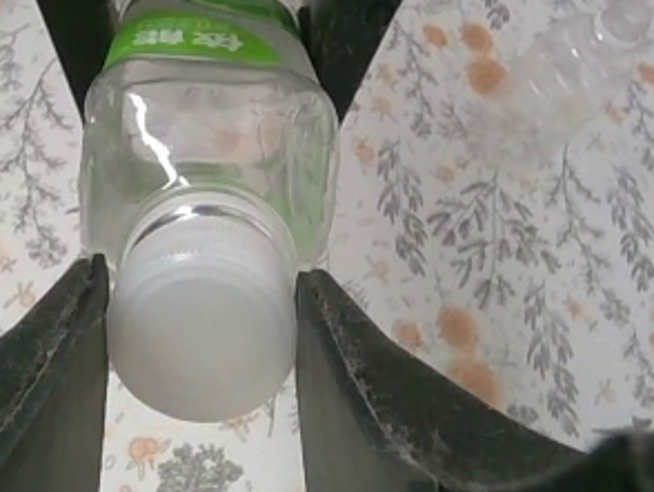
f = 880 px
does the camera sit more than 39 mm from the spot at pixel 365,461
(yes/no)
yes
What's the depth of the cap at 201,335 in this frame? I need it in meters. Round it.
about 0.14 m
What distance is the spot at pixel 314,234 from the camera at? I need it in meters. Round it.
about 0.19 m
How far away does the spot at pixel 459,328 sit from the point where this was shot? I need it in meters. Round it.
about 0.61 m
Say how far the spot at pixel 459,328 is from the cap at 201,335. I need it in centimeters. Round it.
about 48 cm
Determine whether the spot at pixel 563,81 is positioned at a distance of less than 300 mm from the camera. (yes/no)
no
